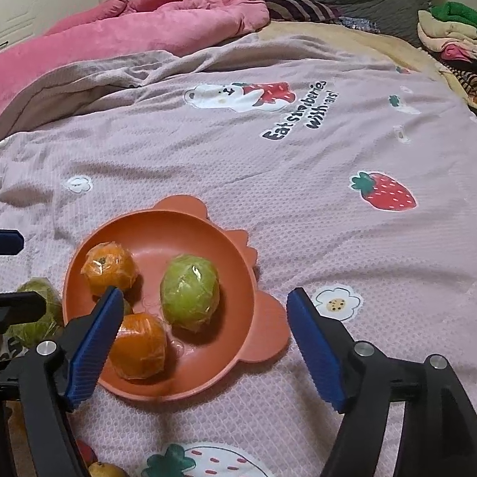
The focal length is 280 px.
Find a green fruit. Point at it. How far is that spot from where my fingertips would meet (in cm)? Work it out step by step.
Where the fingertips would meet: pixel (206, 298), depth ≈ 12.9 cm
Green fruit: pixel (188, 290), depth ≈ 16.6 cm
Forward = object depth - fingertip depth = 16.6 - 12.9 = 3.7 cm
Right of the fingertips ≈ -1.0 cm
Down from the fingertips ≈ 0.5 cm
Total distance = sqrt(forward^2 + right^2 + down^2) = sqrt(3.7^2 + (-1.0)^2 + 0.5^2) = 3.9 cm
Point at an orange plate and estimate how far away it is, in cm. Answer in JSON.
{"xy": [247, 329], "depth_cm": 15.7}
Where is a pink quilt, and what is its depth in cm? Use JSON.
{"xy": [183, 15], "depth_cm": 59.2}
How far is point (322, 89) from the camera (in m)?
0.42
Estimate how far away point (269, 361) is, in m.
0.15
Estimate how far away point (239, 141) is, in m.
0.31
